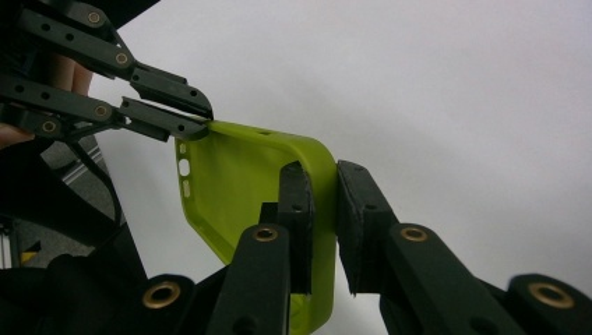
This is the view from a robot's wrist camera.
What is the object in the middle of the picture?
The object in the middle is a phone case.

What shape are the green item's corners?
The green item's corners are rounded.

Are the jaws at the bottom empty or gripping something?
The jaws at the bottom are gripping something.

Let me check the distance from the spot at (321, 210) to point (563, 233). Reply in plain English.
About 0.188 metres.

Could you estimate how far point (563, 233) is from the camera? Reply in plain English.
I'd say 0.189 metres.

What distance separates the spot at (321, 210) from the camera? Reply in plain English.
About 0.093 metres.

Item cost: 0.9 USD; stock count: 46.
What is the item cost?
The item cost is 0.9 USD.

Compared with point (137, 112), is point (515, 144) farther from the camera? True or false?
true

